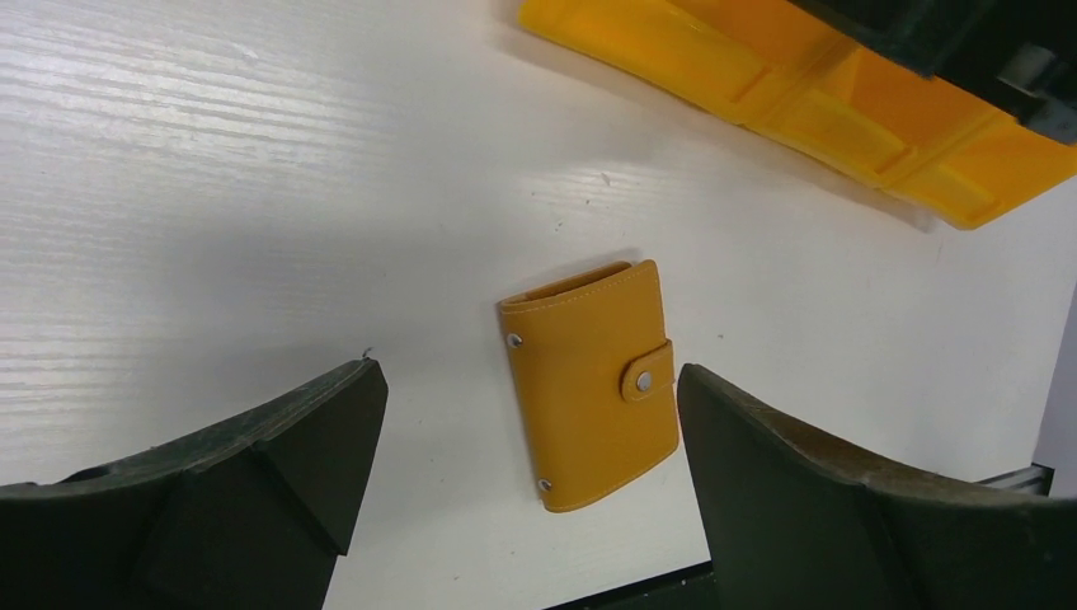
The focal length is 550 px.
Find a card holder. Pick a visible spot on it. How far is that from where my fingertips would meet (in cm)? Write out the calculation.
Where the fingertips would meet: pixel (528, 372), depth ≈ 14.9 cm
Card holder: pixel (589, 381), depth ≈ 24.5 cm
Ahead = object depth - fingertip depth = 24.5 - 14.9 = 9.6 cm
Right of the fingertips ≈ 2.4 cm
Down from the fingertips ≈ 1.5 cm
Total distance = sqrt(ahead^2 + right^2 + down^2) = sqrt(9.6^2 + 2.4^2 + 1.5^2) = 10.0 cm
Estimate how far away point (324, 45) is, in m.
0.18
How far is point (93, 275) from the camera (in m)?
0.16
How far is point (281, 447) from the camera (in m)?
0.09
